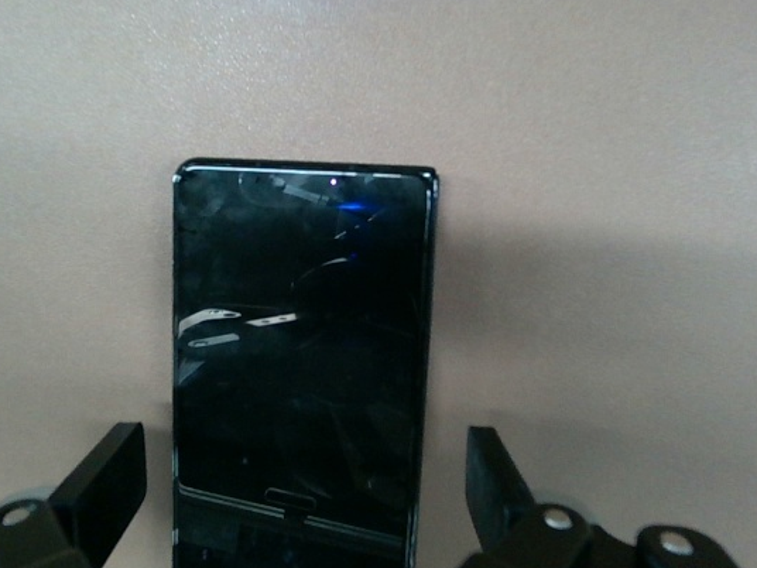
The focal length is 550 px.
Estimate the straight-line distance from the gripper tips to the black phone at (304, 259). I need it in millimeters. 57 mm
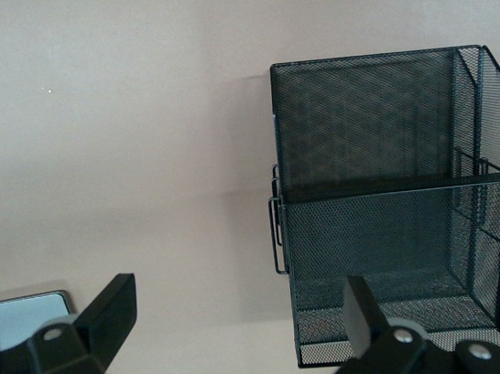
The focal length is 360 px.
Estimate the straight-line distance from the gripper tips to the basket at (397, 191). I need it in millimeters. 223 mm
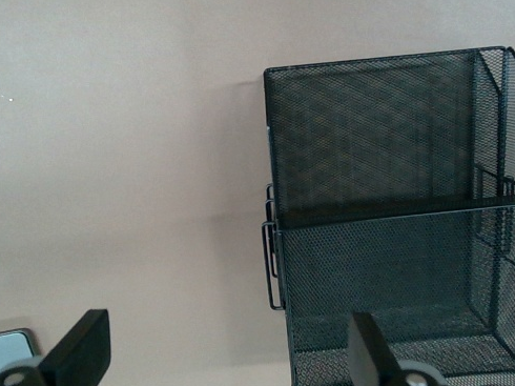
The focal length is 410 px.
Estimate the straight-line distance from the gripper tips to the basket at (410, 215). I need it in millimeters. 224 mm
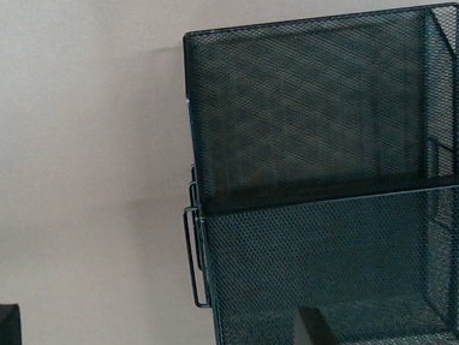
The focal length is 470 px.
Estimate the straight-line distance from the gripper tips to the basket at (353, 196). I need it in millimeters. 222 mm
